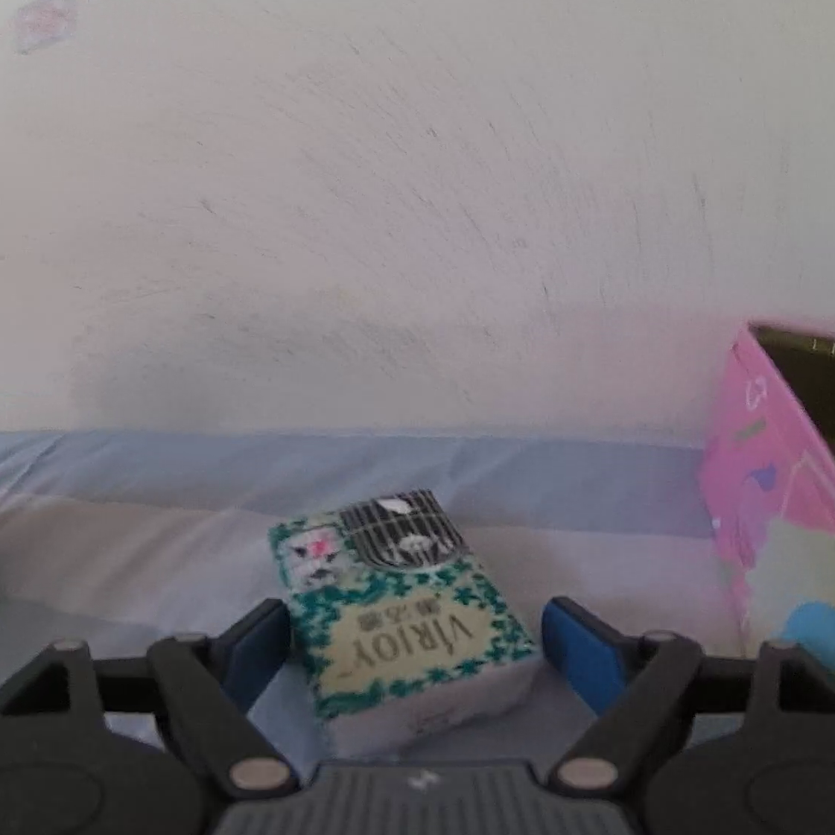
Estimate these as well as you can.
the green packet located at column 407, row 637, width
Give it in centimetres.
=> 4.7 cm.
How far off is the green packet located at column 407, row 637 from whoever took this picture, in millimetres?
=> 121 mm.
